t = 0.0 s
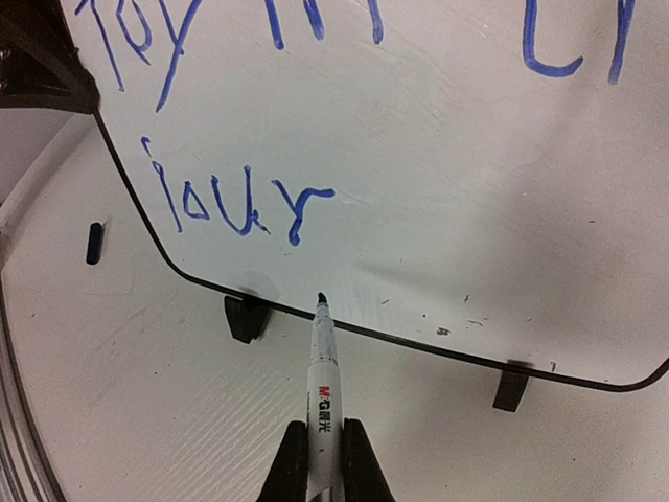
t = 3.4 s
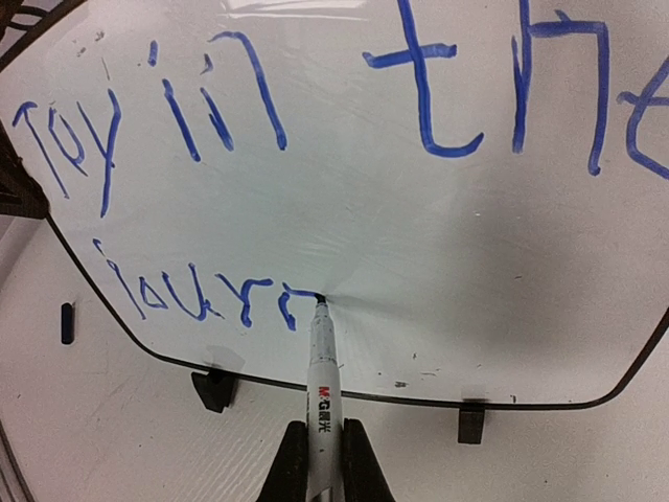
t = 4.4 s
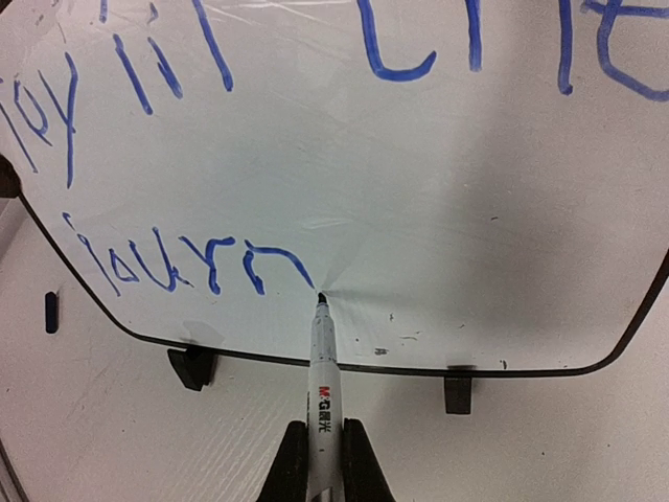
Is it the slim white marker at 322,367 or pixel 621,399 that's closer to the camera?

slim white marker at 322,367

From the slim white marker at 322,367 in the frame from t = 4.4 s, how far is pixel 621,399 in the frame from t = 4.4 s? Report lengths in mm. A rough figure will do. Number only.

173

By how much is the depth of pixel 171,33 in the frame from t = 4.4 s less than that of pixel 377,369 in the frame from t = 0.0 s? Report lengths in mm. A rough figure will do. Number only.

113

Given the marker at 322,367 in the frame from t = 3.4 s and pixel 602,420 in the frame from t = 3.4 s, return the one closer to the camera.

marker at 322,367 in the frame from t = 3.4 s

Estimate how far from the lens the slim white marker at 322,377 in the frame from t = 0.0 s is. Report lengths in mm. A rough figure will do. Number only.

105

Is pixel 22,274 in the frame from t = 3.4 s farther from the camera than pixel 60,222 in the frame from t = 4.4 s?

Yes

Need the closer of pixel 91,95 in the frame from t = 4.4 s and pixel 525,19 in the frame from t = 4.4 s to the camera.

pixel 525,19 in the frame from t = 4.4 s

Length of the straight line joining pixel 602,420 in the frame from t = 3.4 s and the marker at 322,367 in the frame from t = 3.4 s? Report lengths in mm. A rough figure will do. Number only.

179

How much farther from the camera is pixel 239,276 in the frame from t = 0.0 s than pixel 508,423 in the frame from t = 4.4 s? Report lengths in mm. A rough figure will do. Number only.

51

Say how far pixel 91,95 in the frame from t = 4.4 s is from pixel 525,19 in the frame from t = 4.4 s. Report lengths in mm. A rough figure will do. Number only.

140

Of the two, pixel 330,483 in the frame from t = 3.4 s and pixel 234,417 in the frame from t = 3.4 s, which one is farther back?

pixel 234,417 in the frame from t = 3.4 s

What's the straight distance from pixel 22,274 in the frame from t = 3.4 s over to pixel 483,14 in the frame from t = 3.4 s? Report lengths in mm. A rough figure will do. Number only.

563

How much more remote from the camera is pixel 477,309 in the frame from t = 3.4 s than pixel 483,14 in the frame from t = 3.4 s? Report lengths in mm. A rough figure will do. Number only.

62

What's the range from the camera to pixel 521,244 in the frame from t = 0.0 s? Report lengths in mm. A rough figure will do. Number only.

119

